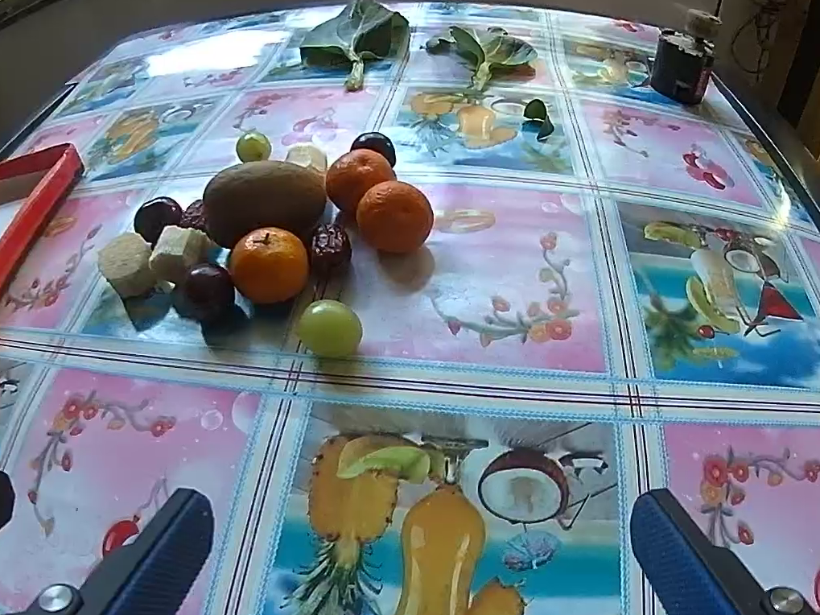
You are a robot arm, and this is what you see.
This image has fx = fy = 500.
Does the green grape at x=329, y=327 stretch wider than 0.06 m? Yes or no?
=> No.
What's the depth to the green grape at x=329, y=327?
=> 0.198 m.
